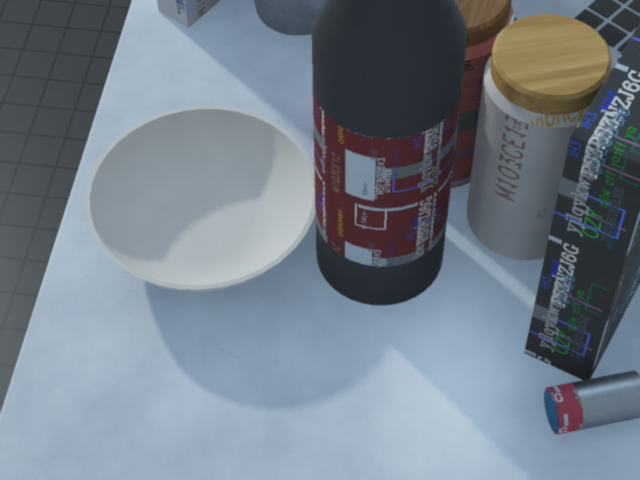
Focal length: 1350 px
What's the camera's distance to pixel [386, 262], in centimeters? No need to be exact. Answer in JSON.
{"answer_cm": 75}
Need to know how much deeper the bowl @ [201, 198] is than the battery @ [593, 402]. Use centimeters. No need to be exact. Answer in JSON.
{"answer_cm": 11}
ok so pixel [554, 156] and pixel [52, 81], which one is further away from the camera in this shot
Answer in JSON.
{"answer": "pixel [52, 81]"}
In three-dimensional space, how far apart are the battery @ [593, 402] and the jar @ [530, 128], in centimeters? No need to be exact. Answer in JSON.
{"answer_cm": 15}
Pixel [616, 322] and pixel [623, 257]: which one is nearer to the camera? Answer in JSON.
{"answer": "pixel [623, 257]"}
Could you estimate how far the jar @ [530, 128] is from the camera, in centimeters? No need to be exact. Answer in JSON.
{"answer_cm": 71}
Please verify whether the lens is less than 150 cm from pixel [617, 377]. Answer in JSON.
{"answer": true}
